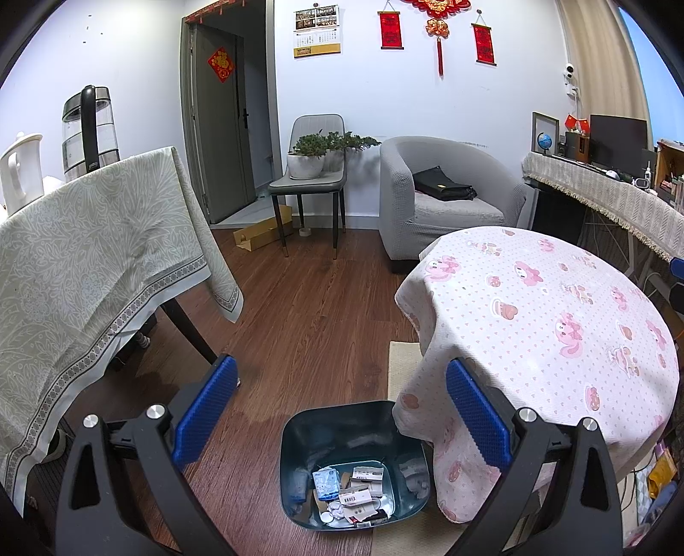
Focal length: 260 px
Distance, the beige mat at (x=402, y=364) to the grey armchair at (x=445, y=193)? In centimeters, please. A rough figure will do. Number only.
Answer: 86
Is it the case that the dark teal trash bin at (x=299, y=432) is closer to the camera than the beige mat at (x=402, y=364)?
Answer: yes
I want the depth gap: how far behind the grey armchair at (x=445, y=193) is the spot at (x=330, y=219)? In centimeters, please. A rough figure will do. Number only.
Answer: 67
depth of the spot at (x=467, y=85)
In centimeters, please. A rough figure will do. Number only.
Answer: 118
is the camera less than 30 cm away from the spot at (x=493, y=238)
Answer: no
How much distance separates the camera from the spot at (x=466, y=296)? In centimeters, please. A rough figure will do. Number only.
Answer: 28
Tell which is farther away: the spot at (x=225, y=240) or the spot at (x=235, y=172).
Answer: spot at (x=235, y=172)
